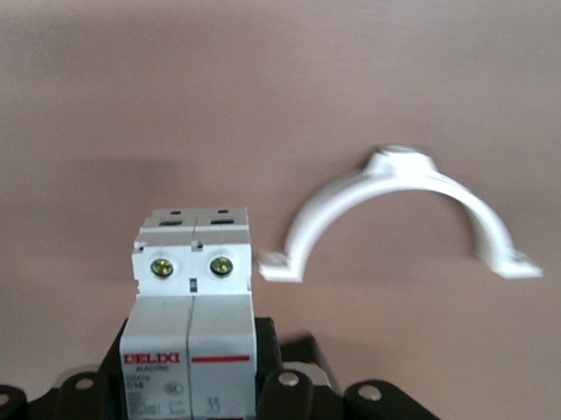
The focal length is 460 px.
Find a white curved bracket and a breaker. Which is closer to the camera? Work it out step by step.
White curved bracket: at (399, 168), depth ≈ 24.5 cm
Breaker: at (186, 344), depth ≈ 12.7 cm
Compare the depths: 12.7 < 24.5
Answer: breaker
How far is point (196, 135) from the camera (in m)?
0.260
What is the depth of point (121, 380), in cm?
12.4
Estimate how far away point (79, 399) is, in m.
0.110
